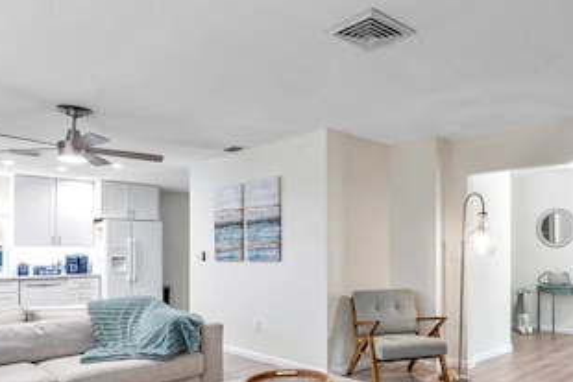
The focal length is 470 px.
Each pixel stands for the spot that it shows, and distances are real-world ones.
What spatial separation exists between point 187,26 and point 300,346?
3108 millimetres

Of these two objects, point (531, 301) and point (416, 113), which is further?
point (531, 301)

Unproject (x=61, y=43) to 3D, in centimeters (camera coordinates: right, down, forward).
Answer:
(-116, -76, 283)

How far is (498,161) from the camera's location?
165 inches

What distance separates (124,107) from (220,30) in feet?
5.55

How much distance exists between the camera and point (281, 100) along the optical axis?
142 inches

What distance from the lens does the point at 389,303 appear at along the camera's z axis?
166 inches

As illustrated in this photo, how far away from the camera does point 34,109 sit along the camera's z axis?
13.4 ft

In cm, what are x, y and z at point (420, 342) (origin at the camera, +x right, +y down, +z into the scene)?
(114, 128, 368)

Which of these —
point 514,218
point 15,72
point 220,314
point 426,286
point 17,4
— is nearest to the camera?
point 17,4

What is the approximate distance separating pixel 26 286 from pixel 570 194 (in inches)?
294

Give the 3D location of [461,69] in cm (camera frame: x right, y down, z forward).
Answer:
(109, -74, 283)

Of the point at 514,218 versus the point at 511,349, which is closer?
the point at 511,349

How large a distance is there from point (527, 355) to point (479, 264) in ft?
4.07

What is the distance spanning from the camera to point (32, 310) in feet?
12.8

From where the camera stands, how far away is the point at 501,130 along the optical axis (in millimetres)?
4146

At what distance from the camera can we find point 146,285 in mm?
7519

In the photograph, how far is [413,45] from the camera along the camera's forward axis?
101 inches

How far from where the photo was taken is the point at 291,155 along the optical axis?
481 cm

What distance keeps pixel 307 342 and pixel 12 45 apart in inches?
125

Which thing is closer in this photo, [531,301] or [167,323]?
[167,323]

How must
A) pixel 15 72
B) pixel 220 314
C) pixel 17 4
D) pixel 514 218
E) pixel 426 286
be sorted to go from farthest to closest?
pixel 514 218 → pixel 220 314 → pixel 426 286 → pixel 15 72 → pixel 17 4

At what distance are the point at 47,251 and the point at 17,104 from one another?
165 inches
